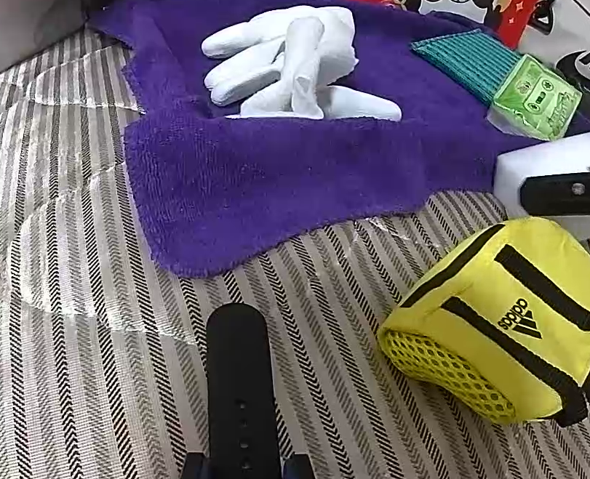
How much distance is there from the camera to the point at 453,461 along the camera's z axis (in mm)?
130

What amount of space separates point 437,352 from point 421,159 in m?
0.10

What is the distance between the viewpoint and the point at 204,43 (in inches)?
10.55

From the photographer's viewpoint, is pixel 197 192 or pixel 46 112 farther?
pixel 46 112

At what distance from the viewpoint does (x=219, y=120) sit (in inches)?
6.35

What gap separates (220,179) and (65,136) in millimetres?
106

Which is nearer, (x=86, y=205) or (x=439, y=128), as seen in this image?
(x=86, y=205)

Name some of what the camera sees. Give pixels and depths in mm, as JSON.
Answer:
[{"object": "plush purple towel", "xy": [268, 178], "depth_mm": 171}, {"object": "smooth black strap", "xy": [246, 430], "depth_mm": 117}, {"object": "yellow pouch", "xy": [501, 322], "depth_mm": 153}]

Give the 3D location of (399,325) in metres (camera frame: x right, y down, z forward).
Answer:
(0.036, 0.028, 0.146)

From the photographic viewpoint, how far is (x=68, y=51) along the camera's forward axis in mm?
282

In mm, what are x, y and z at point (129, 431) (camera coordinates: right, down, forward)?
(-49, 55, 116)

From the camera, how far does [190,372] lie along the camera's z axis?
0.439ft

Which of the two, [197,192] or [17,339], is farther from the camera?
[197,192]

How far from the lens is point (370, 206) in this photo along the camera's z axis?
0.645 feet

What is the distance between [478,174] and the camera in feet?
0.75

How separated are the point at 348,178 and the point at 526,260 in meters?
0.08

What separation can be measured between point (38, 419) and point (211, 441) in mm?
55

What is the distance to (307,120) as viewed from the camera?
0.17 m
